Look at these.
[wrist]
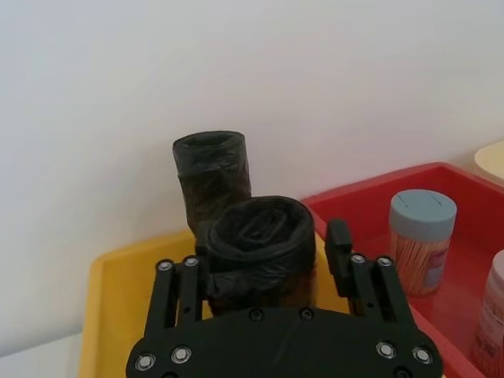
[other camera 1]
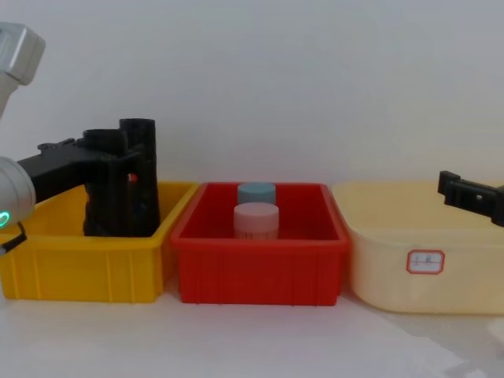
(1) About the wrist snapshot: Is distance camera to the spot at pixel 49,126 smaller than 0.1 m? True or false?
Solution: False.
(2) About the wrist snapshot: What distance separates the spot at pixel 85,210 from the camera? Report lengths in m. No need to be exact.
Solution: 0.28 m.
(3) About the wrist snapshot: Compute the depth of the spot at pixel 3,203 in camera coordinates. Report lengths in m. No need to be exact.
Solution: 0.25 m.
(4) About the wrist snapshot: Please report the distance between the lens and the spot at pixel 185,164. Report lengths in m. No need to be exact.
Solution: 0.22 m.
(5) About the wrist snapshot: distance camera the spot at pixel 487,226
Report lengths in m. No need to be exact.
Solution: 0.34 m.
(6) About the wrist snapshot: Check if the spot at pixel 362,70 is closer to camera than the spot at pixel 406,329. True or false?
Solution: False.
